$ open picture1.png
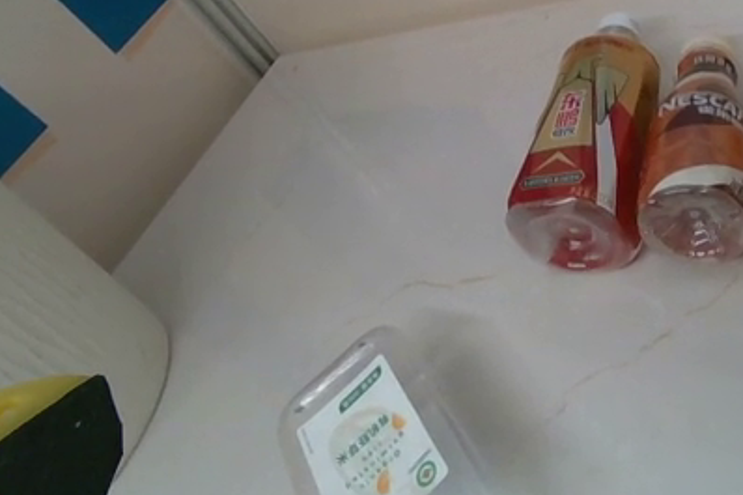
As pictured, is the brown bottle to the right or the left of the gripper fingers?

Right

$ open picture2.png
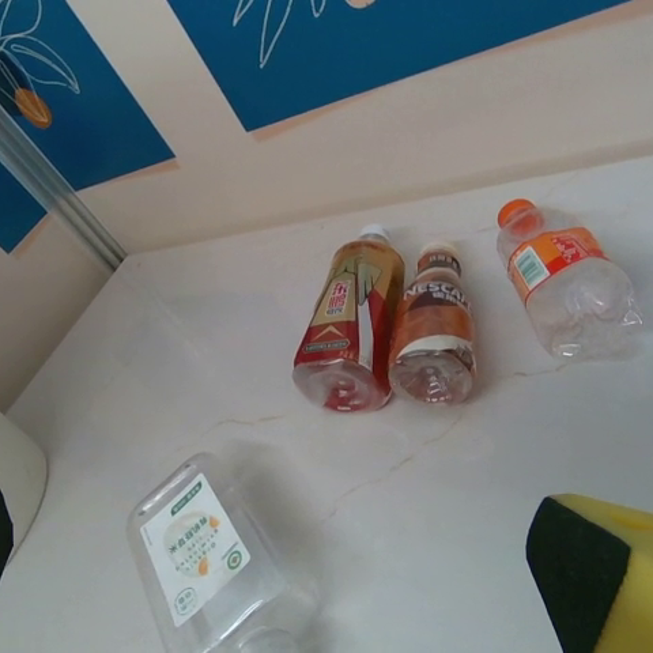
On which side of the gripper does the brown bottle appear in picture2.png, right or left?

Right

